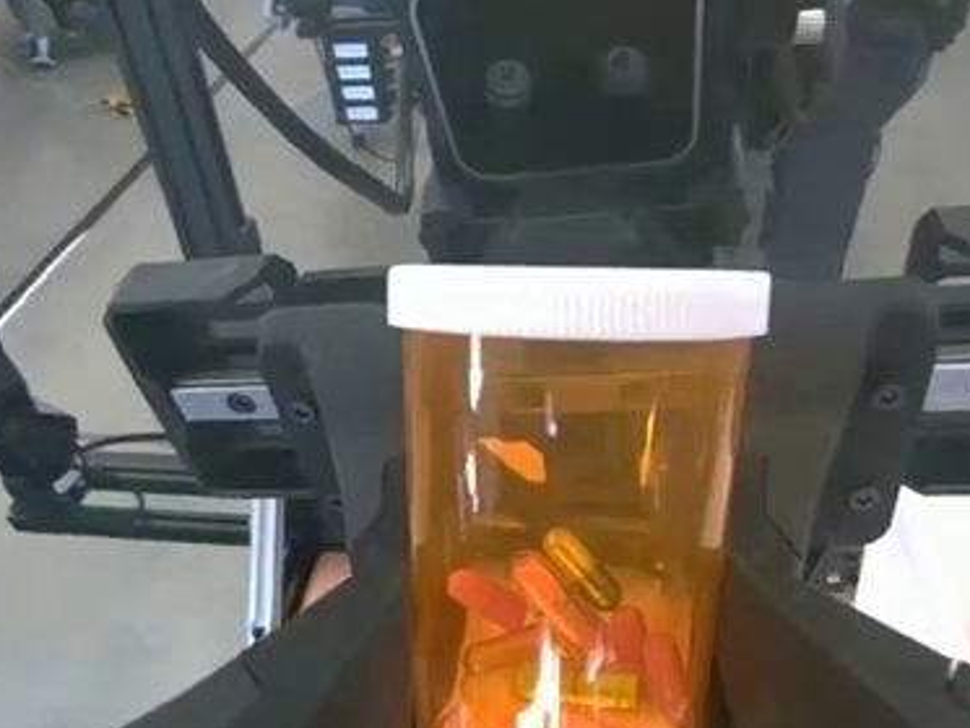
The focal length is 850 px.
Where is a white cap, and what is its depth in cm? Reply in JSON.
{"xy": [583, 305], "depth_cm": 8.6}
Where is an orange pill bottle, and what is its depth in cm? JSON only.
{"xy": [573, 362], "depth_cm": 8.9}
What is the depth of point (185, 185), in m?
0.49
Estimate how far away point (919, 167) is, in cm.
270.4
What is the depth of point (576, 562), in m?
0.09
